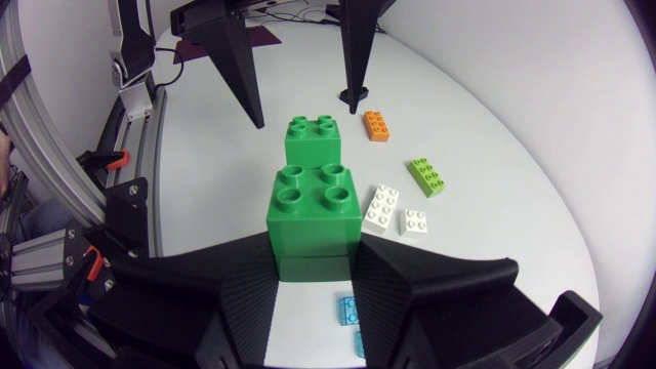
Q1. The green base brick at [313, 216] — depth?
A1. 74 mm

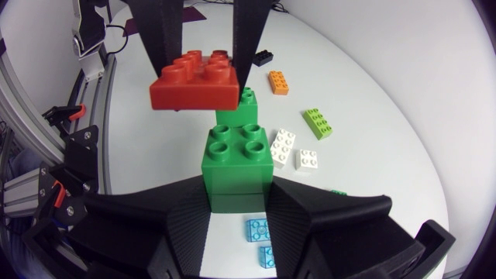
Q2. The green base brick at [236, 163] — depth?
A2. 76 mm

